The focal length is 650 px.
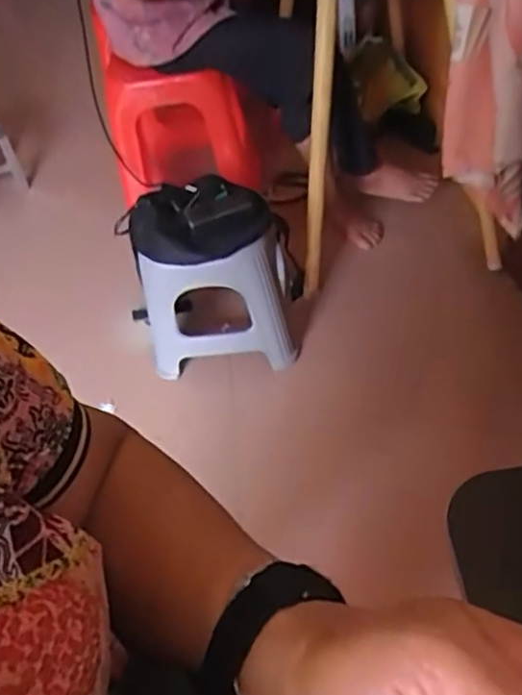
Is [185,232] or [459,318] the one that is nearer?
[185,232]

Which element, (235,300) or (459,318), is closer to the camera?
(235,300)

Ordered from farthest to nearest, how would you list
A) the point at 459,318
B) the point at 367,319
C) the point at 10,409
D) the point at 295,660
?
the point at 367,319 → the point at 459,318 → the point at 10,409 → the point at 295,660

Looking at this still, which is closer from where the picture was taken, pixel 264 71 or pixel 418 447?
pixel 264 71

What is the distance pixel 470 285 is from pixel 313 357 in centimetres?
56.3

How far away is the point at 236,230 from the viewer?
1246mm

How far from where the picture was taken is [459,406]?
1849mm

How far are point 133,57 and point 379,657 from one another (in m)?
1.398

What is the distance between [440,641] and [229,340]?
1.189m

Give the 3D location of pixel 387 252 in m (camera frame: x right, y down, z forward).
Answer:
(0.354, -0.267, 1.777)

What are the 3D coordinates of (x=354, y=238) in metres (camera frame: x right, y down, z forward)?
(0.251, -0.292, 1.713)

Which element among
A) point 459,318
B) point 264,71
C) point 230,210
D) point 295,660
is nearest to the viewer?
point 295,660

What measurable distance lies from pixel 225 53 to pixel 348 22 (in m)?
0.838

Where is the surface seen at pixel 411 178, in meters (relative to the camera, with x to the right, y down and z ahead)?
(0.399, -0.448, 1.671)

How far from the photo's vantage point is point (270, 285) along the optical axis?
4.318 feet

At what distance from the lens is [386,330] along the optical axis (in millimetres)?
1902

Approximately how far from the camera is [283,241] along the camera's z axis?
1.364m

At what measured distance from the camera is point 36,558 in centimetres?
24.4

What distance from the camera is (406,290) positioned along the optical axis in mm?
1806

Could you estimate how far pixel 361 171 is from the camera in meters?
1.767

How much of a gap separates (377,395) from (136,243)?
97.7cm

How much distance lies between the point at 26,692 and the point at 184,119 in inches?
69.37

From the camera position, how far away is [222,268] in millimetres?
1246
